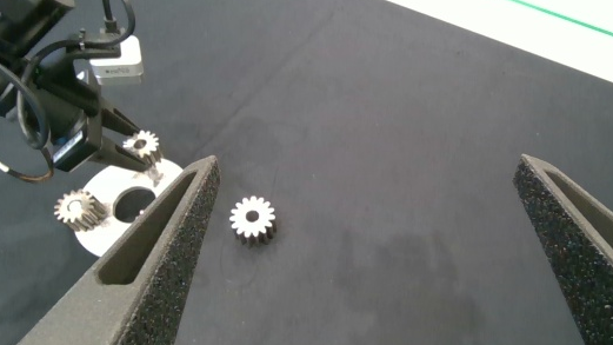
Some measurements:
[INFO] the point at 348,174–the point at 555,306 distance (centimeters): 29
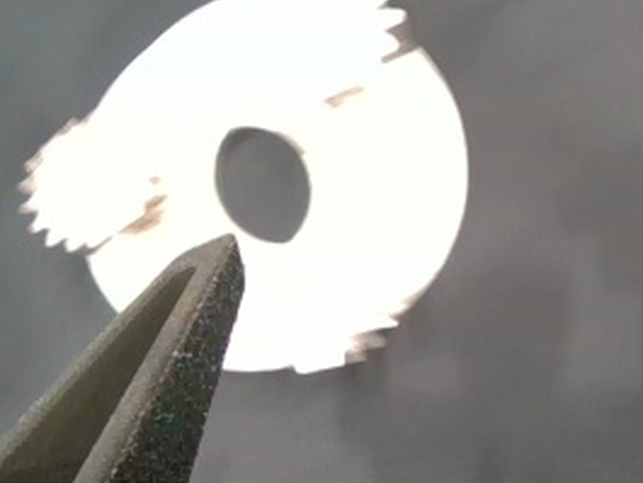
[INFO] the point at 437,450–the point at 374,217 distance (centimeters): 9
